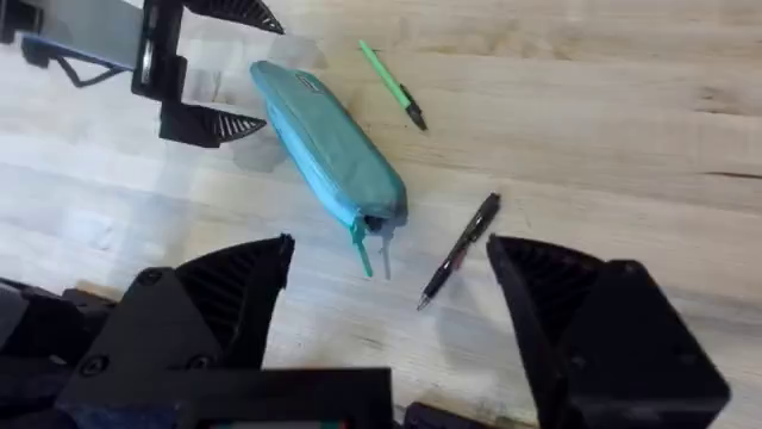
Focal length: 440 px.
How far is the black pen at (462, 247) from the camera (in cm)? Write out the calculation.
Actual span ≈ 14.5 cm
Edge pixels: (421, 309), (498, 195)
Span in the image = sqrt((498 - 421)^2 + (309 - 195)^2) = 138 px
Distance from the camera = focal length * actual span / span in the image = 440 * 14.5 / 138 = 46.2 cm
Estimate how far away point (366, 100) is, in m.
0.528
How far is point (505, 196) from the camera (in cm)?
45.6
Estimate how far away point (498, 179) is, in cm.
46.2
